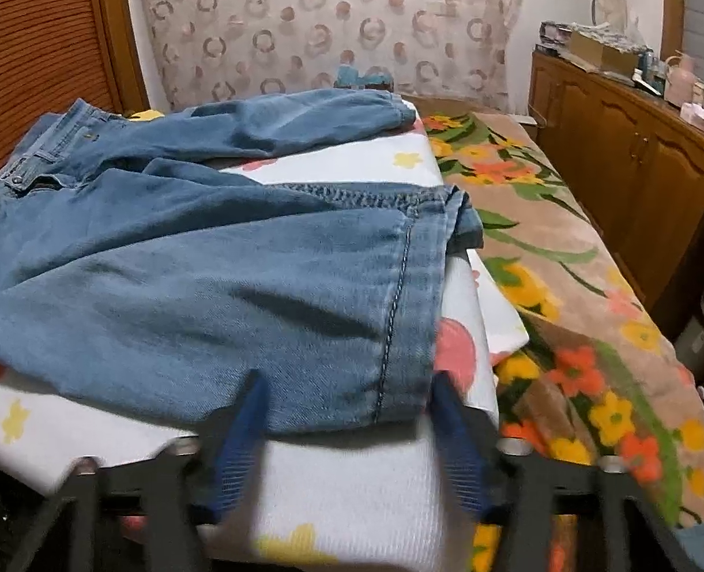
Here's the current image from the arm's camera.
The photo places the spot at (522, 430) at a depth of 35 cm.
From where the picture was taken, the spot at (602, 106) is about 107 cm away.
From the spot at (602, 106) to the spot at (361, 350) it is 159 cm.
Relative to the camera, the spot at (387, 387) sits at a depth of 11 cm.
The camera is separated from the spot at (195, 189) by 21 cm.
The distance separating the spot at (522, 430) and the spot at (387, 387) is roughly 33 cm.
